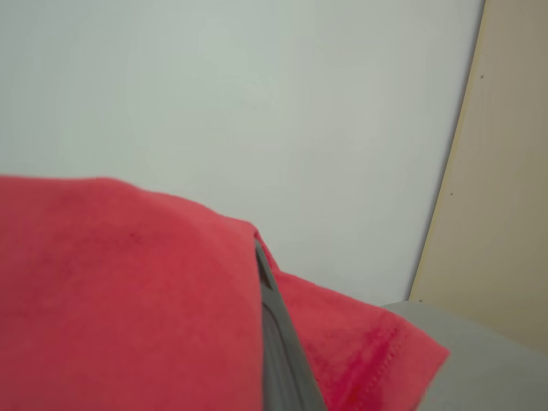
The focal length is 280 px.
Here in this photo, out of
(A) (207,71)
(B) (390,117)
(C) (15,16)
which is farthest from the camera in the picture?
(B) (390,117)

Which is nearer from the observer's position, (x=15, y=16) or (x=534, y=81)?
(x=15, y=16)

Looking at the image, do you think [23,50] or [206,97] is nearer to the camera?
[23,50]

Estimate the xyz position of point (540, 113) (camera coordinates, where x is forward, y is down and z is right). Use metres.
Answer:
(0.878, -0.268, 0.781)

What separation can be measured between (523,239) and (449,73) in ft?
1.933

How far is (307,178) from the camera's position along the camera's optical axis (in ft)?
2.675

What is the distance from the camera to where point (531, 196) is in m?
0.900

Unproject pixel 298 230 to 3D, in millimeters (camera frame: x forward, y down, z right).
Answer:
(836, 74, 71)

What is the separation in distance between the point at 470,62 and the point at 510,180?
1.419 ft

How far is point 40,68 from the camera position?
45.9 cm

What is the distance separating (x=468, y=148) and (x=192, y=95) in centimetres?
93.8

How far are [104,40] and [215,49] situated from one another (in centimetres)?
22.5

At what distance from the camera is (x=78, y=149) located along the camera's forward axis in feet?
1.677

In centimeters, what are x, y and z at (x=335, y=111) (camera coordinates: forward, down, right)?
(81.7, -26.2, 16.9)

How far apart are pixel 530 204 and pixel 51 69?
1.283 meters

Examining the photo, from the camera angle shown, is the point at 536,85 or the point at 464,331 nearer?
the point at 464,331

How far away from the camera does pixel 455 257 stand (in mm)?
1047

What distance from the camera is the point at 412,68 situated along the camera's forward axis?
927 millimetres

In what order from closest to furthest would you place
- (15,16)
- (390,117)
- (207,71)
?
(15,16) → (207,71) → (390,117)

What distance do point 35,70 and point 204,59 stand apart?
0.324 metres

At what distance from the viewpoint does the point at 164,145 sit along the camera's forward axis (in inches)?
23.62

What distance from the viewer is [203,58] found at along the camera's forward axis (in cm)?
61.3

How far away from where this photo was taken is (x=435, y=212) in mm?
1104
